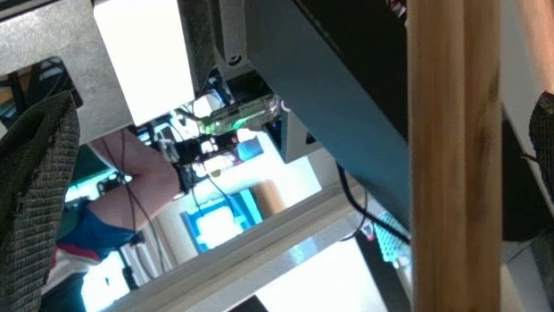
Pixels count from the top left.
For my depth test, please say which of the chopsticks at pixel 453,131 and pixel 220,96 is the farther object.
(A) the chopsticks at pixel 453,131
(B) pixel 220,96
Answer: (B)
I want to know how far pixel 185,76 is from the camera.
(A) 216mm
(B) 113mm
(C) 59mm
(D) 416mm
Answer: (D)
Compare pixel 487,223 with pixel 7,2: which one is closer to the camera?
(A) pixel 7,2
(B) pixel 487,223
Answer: (B)
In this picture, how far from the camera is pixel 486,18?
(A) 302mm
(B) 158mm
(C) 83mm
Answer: (C)
